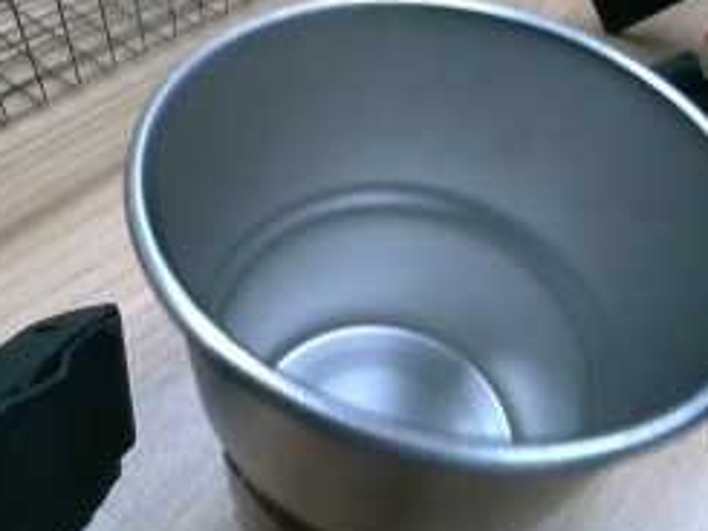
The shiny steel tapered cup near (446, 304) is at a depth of 0.139m.
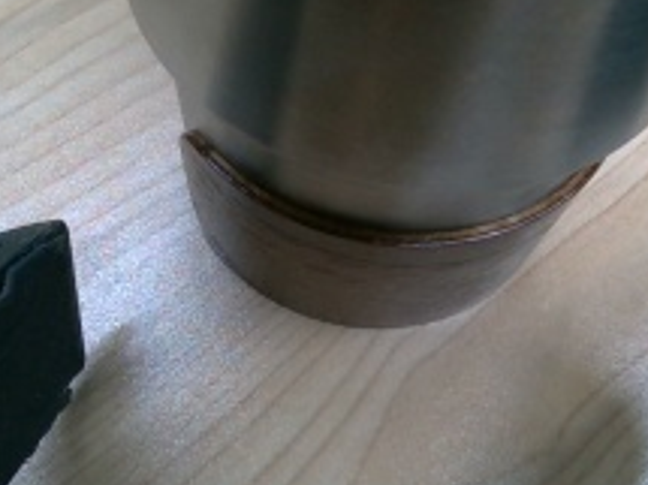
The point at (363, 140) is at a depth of 0.061m.
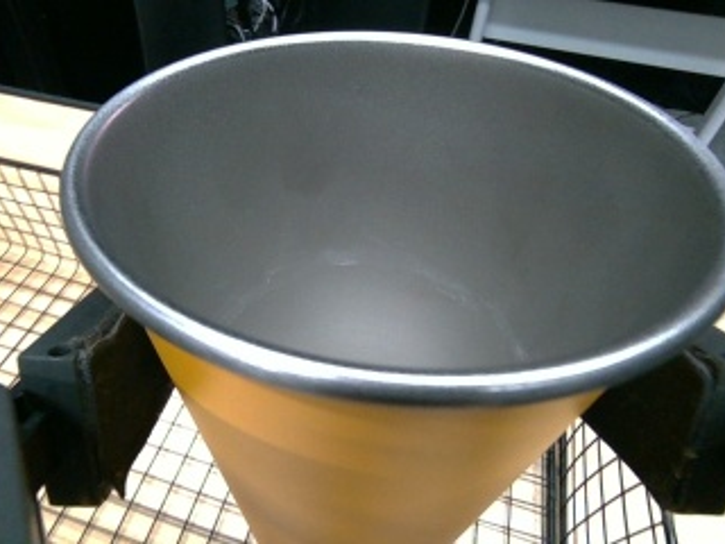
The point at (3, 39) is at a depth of 1.172m.
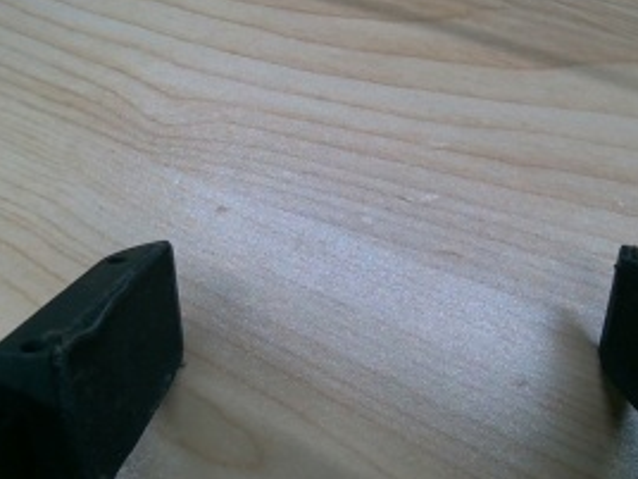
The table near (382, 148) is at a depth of 0.122m.
